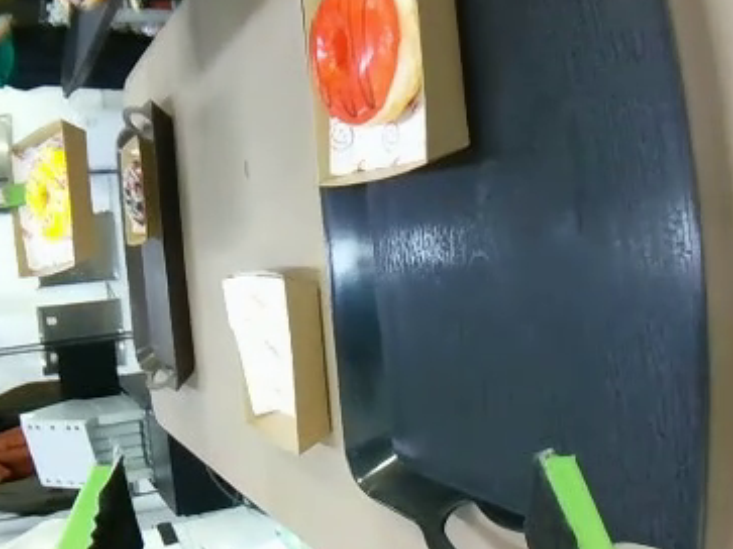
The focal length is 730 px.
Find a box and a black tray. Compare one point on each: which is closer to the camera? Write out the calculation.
Box: at (275, 307), depth ≈ 60.5 cm
Black tray: at (521, 307), depth ≈ 34.7 cm
Compare the depths: 34.7 < 60.5
Closer to the camera: black tray
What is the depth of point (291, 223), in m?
0.604
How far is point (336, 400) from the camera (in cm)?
56.4
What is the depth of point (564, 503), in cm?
11.7
